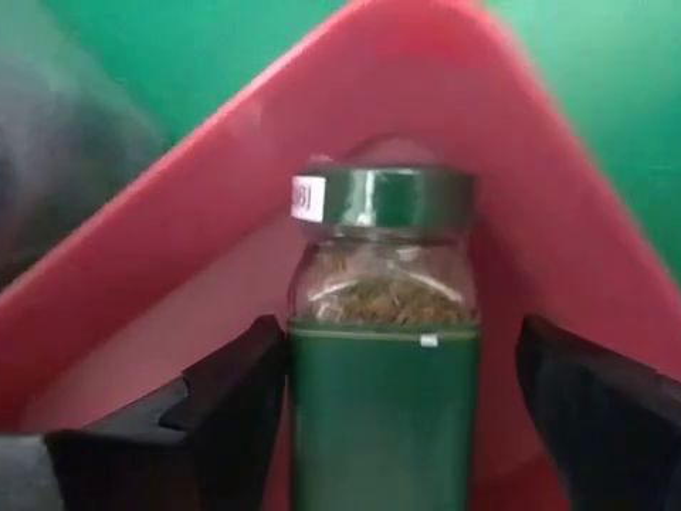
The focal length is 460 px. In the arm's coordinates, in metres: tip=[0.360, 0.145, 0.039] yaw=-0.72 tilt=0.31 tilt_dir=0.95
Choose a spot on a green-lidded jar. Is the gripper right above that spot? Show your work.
Green-lidded jar: pixel (383, 341)
Where the gripper would land: (400, 339)
Error right in the picture ~ -0.005 m
Error up in the picture ~ 0.005 m
Picture right, in the arm's axes = (cos(yaw), sin(yaw)) = (cos(-0.72), sin(-0.72)) = (0.752, -0.659)
Picture up, in the arm's axes = (-sin(yaw), cos(yaw)) = (0.659, 0.752)
Move = error right * picture right + error up * picture up = -0.005 * (0.752, -0.659) + 0.005 * (0.659, 0.752) = (0.000, 0.007) m
New position = tip + move = (0.360, 0.145) + (0.000, 0.007) = (0.360, 0.152) m
Length of the move = sqrt(0.000**2 + 0.007**2) = 0.007 m
Lined up (within 0.02 m)? 0.007 < 0.02, so yes
